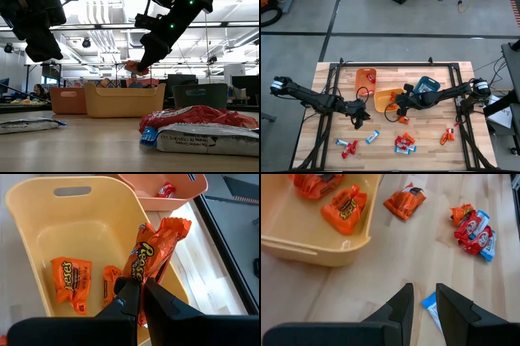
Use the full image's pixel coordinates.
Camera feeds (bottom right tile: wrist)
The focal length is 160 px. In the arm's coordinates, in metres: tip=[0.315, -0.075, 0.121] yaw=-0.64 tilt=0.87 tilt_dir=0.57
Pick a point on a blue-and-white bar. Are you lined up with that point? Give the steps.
Blue-and-white bar: pixel (430, 307)
Spot straight below the gripper: (383, 313)
Error right in the image ≈ 0.067 m
Error up in the image ≈ 0.012 m
Image right, in the arm's axes = (cos(yaw), sin(yaw)) = (cos(-0.64), sin(-0.64)) = (0.802, -0.597)
Image up, in the arm's axes = (-sin(yaw), cos(yaw)) = (0.597, 0.802)
Move = error right × image right + error up × image up = 0.067 × (0.802, -0.597) + 0.012 × (0.597, 0.802) = (0.061, -0.030) m
New position = tip + move = (0.315, -0.075) + (0.061, -0.030) = (0.376, -0.105) m
Length of the move = √(0.061² + (-0.030)²) = 0.068 m
Lined up (within 0.02 m)? 0.068 ≥ 0.02, so no
